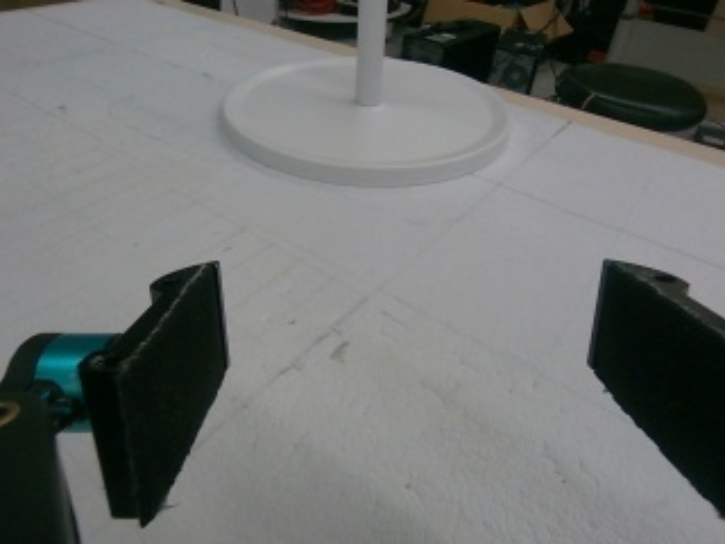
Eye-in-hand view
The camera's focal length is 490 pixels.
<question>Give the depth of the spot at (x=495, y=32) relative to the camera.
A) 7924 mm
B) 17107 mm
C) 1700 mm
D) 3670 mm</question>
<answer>C</answer>
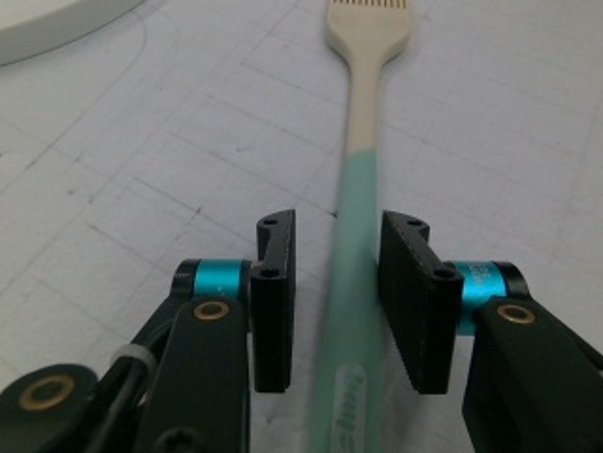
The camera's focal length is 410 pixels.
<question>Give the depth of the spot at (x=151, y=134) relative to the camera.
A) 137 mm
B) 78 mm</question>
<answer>A</answer>
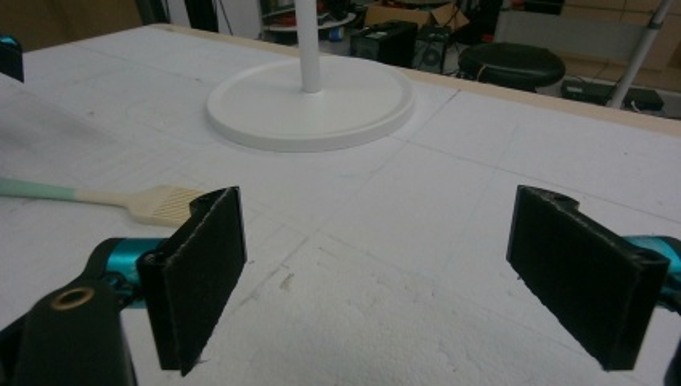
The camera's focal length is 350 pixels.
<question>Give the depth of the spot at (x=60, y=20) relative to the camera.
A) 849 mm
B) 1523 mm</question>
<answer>B</answer>
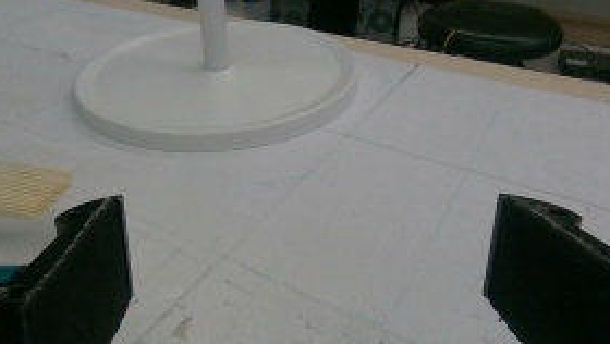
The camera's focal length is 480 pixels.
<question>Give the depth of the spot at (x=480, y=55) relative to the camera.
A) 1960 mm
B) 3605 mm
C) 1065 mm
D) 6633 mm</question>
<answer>C</answer>
